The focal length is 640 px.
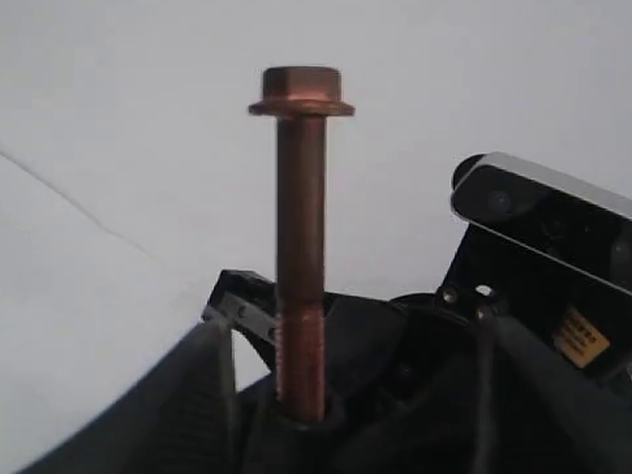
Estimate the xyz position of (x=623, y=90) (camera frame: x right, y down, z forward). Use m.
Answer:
(0.303, -0.144, 0.616)

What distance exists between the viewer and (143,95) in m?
0.663

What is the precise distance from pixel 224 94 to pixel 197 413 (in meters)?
0.588

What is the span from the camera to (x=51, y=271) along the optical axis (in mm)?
631

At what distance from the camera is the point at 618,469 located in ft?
0.229

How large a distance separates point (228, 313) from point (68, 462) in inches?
4.87

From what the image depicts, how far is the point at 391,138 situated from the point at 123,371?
338 millimetres

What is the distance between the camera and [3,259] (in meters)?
0.599

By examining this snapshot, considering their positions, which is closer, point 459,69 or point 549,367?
point 549,367

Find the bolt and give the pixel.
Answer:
[300, 227]

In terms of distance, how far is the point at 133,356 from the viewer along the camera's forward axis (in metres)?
0.622

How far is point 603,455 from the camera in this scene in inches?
2.86

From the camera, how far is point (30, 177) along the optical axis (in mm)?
715

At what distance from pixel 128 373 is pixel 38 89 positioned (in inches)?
12.02

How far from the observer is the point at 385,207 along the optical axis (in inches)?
27.15

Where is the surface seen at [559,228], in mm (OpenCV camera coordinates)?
(80, -3, 210)

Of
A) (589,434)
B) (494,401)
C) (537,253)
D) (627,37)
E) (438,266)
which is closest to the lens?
(589,434)

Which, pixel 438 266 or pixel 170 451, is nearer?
pixel 170 451
